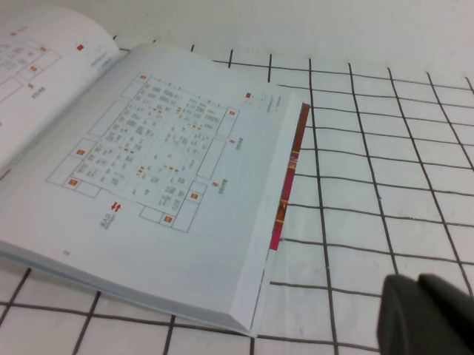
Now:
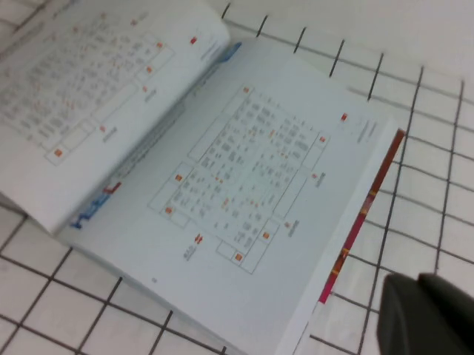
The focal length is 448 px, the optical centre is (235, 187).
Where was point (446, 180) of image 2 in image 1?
[360, 132]
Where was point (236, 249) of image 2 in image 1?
[163, 212]
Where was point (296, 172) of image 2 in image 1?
[213, 140]
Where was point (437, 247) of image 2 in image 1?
[373, 182]
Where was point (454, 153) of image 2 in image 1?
[360, 113]
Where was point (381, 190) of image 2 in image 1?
[302, 148]
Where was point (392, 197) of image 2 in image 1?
[314, 152]
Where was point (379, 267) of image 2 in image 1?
[322, 208]
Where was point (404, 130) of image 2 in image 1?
[309, 104]
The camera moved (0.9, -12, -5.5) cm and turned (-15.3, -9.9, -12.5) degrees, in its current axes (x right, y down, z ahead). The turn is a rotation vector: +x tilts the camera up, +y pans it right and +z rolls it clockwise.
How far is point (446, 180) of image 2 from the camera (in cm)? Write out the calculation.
In image 1: (360, 132)
Lens distortion: small
Corrected for the turn = (360, 132) rotated by (15.3, 9.9, 12.5) degrees = (485, 38)
Parallax in y = 38 - 180 = -142 px
Pixels from centre = 38 - 187 = -149 px
Depth = (focal length × move down - pixels from centre × move ahead) / parallax = (448 × (-12) - (-149) × (-5.5)) / (-142) = (-5376 - 819.5) / (-142) = -6195.5 / (-142) = 43.6 cm
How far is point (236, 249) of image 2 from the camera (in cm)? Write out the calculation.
In image 1: (163, 212)
Lens distortion: small
Corrected for the turn = (163, 212) rotated by (15.3, 9.9, 12.5) degrees = (250, 84)
Parallax in y = 84 - 249 = -165 px
Pixels from centre = 84 - 187 = -103 px
Depth = (focal length × move down - pixels from centre × move ahead) / parallax = (448 × (-12) - (-103) × (-5.5)) / (-165) = (-5376 - 566.5) / (-165) = -5942.5 / (-165) = 36.0 cm
